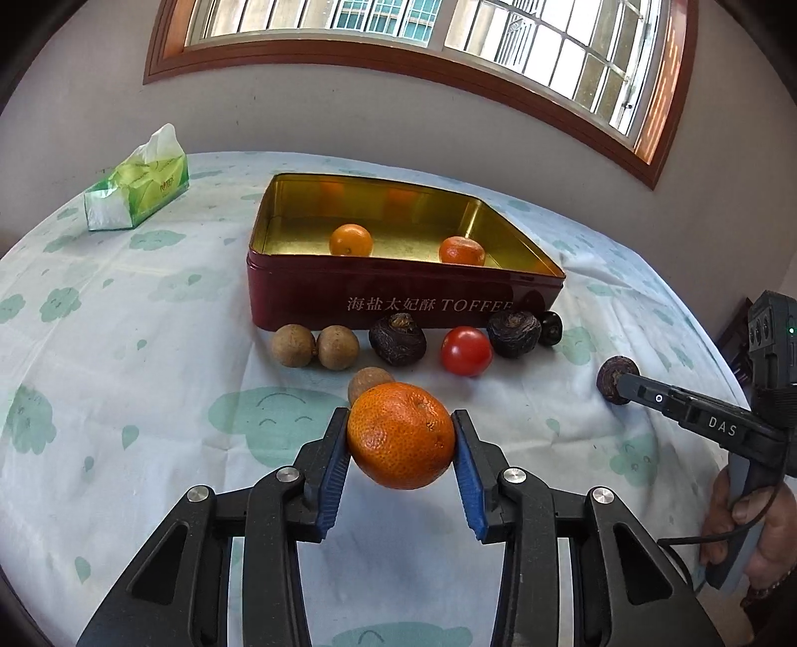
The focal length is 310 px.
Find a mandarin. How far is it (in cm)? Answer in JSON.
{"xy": [401, 436], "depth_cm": 9.6}
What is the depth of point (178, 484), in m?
0.097
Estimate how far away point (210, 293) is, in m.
0.187
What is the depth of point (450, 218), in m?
0.351
